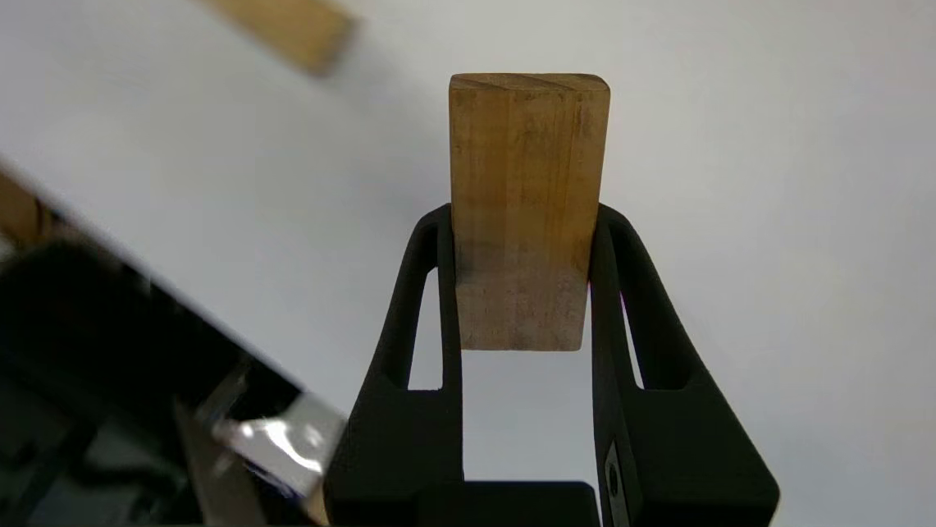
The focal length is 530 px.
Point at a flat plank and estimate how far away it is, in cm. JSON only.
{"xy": [527, 210], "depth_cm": 11.8}
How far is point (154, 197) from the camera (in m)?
0.290
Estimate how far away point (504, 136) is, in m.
0.110
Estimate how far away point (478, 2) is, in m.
0.268
